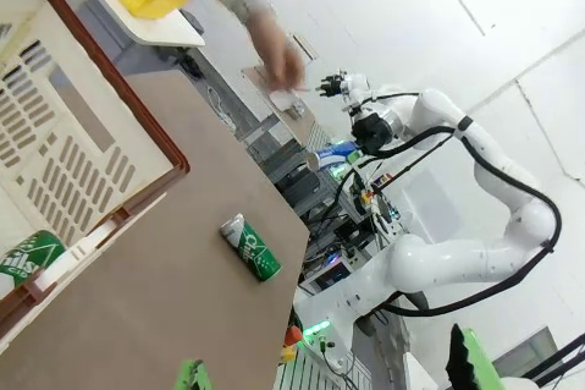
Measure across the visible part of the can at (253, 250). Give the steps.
True size ~ 13.5 cm
Opposite edges: (228, 220), (273, 275)
Size in the image = sqrt((273 - 228)**2 + (275 - 220)**2) = 71 px
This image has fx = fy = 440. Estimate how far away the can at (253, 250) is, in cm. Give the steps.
Depth = focal length * true size / size in the image = 440 * 13.5 / 71 = 83.7 cm
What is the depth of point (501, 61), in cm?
392.1
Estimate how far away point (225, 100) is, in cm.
451.3
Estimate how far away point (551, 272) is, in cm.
357.4
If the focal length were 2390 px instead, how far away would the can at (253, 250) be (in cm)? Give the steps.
Depth = focal length * true size / size in the image = 2390 * 13.5 / 71 = 454.4 cm
